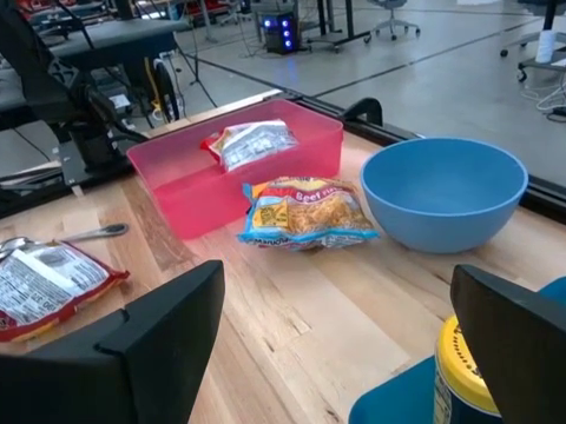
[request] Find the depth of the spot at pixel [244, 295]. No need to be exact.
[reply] Looks like 15 inches.
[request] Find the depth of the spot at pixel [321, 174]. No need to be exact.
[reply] Looks like 20 inches.
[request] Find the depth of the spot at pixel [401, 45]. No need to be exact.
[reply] Looks like 178 inches.
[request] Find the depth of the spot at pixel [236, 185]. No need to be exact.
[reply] Looks like 18 inches.
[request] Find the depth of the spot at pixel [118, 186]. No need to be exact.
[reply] Looks like 24 inches.
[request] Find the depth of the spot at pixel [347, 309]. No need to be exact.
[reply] Looks like 13 inches.
